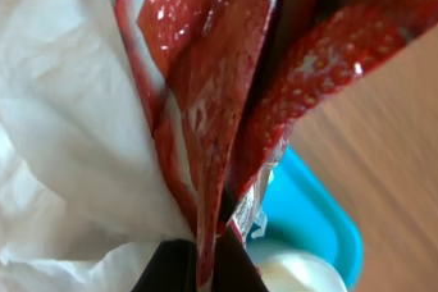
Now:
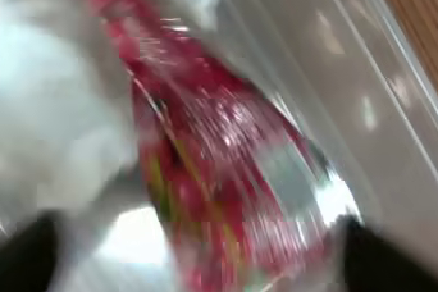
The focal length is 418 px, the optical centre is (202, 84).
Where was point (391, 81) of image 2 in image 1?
out of view
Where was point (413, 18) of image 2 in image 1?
out of view
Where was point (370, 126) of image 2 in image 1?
out of view
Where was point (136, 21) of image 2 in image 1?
out of view
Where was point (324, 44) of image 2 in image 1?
out of view
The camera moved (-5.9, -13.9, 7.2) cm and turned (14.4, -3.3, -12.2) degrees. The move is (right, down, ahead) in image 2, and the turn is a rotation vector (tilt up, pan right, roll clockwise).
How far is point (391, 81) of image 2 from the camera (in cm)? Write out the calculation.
In image 1: out of view, so can't triangulate
Depth by eye: about 27.0 cm
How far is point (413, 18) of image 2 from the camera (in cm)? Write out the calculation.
In image 1: out of view, so can't triangulate
Depth by eye: about 27.6 cm
